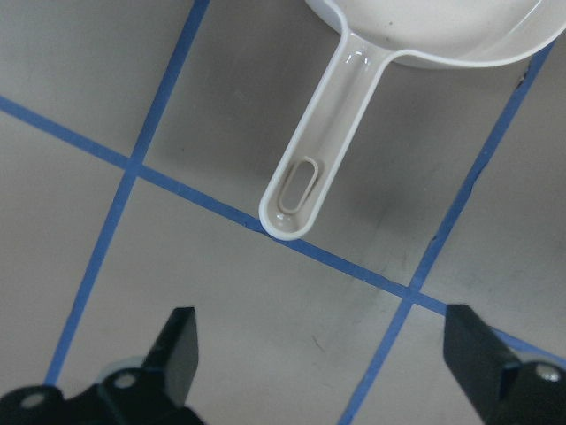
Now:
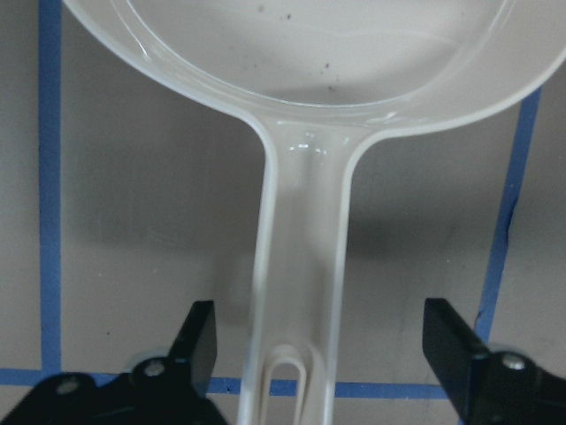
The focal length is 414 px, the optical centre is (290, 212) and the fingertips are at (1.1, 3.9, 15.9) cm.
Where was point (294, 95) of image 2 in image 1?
[363, 34]
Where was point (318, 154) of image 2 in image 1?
[365, 63]
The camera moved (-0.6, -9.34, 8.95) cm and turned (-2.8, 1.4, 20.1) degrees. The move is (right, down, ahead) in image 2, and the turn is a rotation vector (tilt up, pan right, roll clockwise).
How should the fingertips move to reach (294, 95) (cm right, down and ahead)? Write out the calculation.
In image 1: (363, 34)
Lens distortion: small
Without the rotation = (363, 34) rotated by (2.8, -1.4, -20.1) degrees = (284, -3)
Disparity in y = -3 − 95 = -98 px
Pixels from centre = -3 − 212 = -215 px
Depth = (focal length × move down − pixels from centre × move ahead) / disparity = (414 × (-9.34) − (-215) × 8.95) / (-98) = (-3866.76 − (-1924.25)) / (-98) = -1942.51 / (-98) = 19.8 cm
Right of the camera = (x − centre x) × depth / focal length = (294 − 290) × 19.8 / 414 = 0.2 cm
Down from the camera = (y − centre y) × depth / focal length = (95 − 212) × 19.8 / 414 = -5.6 cm
From the fingertips = (right, down, depth) − fingertips = (0.2, -5.6, 19.8) − (1.1, 3.9, 15.9) = (-0.9, -9.5, 3.9) cm
Between the fingers? no
